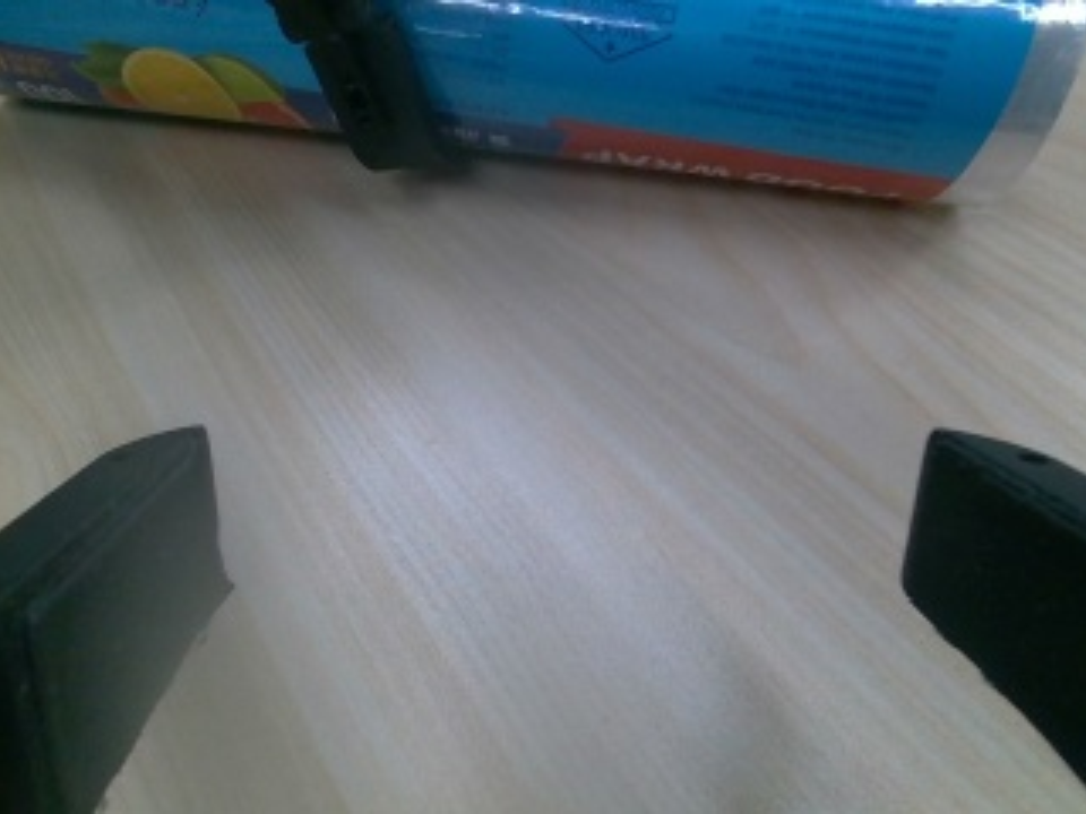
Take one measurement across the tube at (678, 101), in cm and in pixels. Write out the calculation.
True span ≈ 26.7 cm
Opposite edges: (52, 101), (1063, 101)
Apparent span = 1063 - 52 = 1011 px
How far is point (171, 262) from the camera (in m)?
0.201
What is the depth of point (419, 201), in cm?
20.9
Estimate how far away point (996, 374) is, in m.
0.167
